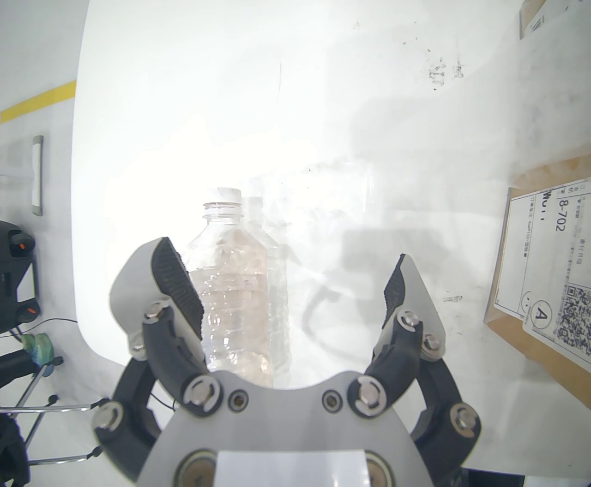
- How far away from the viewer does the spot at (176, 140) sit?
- It's about 0.217 m away.
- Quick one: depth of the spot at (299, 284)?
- Close to 0.196 m.
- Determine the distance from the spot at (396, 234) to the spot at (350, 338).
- Roughly 0.095 m.
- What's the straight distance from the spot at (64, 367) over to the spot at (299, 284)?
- About 2.078 m, straight-line.
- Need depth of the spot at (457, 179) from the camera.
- About 0.154 m.
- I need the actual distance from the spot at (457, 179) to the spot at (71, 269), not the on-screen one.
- Just about 1.732 m.
